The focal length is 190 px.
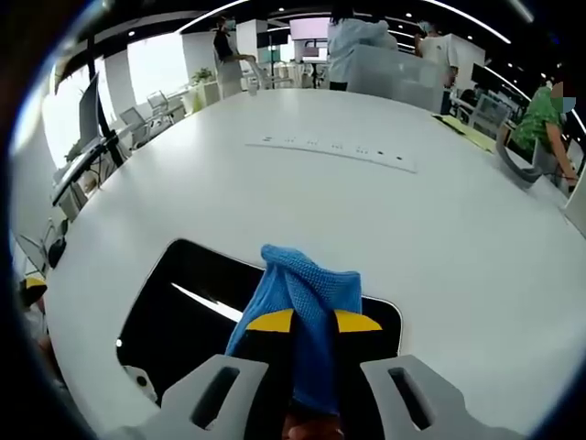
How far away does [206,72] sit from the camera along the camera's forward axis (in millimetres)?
2492

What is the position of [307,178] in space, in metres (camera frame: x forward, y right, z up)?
(0.239, 0.003, 0.059)

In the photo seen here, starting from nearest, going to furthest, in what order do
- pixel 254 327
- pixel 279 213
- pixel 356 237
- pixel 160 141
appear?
pixel 254 327 < pixel 356 237 < pixel 279 213 < pixel 160 141

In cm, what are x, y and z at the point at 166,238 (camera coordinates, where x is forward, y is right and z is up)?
(18.2, -16.1, -1.6)

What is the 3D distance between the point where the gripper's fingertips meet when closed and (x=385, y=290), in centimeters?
5.6

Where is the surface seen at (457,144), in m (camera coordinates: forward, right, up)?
(0.356, 0.403, 0.212)

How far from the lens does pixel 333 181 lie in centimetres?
23.3

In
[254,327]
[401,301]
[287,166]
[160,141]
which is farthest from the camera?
[160,141]

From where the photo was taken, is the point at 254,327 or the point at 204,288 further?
the point at 204,288

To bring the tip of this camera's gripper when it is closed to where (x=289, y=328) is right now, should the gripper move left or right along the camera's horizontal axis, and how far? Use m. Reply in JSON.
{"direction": "left", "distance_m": 0.018}

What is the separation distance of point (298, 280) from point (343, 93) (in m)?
0.797

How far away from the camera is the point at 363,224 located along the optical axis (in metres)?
0.187

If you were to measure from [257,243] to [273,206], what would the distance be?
0.050 meters

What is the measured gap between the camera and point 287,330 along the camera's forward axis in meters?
0.081

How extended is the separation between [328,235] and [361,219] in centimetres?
4.0

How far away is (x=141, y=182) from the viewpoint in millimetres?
272

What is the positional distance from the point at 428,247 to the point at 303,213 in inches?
5.30

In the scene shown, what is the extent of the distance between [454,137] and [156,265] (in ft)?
2.271

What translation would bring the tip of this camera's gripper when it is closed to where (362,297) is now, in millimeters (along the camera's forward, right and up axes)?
(6, 32, 1)

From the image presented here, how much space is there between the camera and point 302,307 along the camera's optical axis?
4.30 inches

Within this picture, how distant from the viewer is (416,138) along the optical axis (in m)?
0.340

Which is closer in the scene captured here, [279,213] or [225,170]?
[279,213]

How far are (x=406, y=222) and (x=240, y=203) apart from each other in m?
0.187

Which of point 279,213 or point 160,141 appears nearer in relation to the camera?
point 279,213

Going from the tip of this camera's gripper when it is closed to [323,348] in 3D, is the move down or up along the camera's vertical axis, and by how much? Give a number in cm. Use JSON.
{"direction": "down", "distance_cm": 1.7}

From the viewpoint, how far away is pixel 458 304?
0.122 m

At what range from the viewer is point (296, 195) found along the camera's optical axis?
0.217 m
